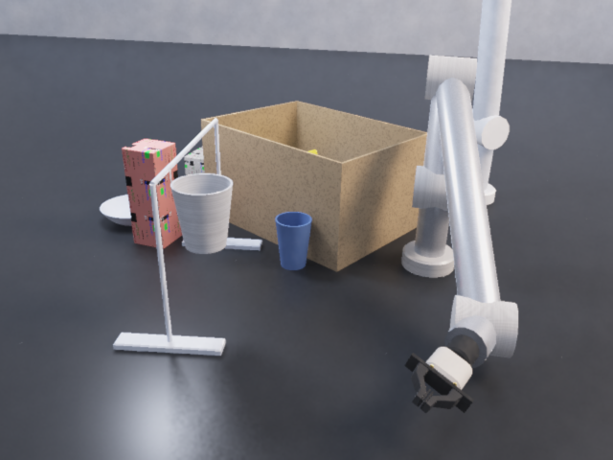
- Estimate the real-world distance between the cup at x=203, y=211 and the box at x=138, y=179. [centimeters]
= 35.7
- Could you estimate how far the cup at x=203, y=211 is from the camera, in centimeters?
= 77.2
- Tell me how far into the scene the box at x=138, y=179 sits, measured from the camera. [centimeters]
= 107.3
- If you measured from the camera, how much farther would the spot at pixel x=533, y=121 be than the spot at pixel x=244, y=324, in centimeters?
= 131.0
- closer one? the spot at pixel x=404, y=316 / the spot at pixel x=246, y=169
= spot at pixel x=404, y=316
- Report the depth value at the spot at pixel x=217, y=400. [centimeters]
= 73.7
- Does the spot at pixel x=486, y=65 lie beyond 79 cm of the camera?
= Yep.
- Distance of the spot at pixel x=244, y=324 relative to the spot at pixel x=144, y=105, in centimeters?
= 158.0
